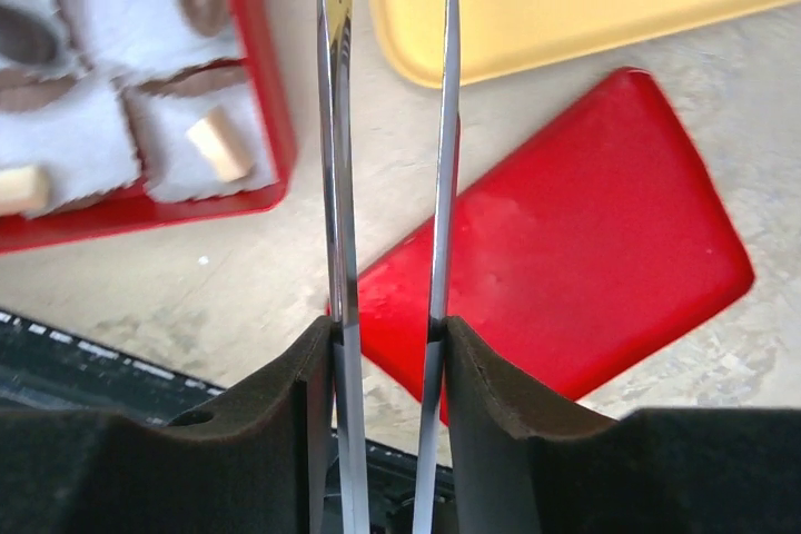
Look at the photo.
The side-to-side move that centers the gripper on the red box located at [128, 211] is 143 mm to the left.
The side offset from the fingertips to the yellow tray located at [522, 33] works out to 70 mm to the right.
The gripper's remaining advance to be level with the yellow tray is 179 mm.
The axial distance from the jaws to the red box located at [128, 211] is 108 mm.
